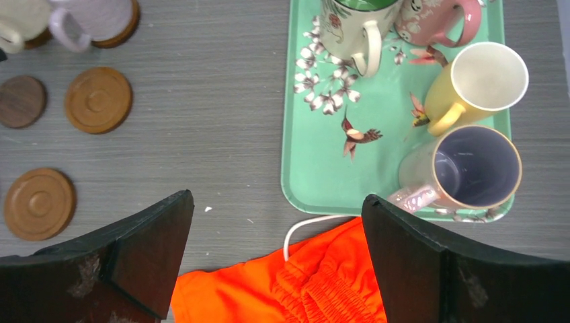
left or right to line up w/ the orange cloth at pixel (302, 289)?
Right.

left or right to line up w/ the teal tray at pixel (316, 168)?
Right.

How much approach distance remains between the fingertips and the orange cloth at pixel (302, 289) in mm? No need to be exact.
22 mm.

Determine if the end effector, advanced 400 mm along its pointing direction, would still be short of the teal tray at pixel (316, 168). Return a boolean.
False

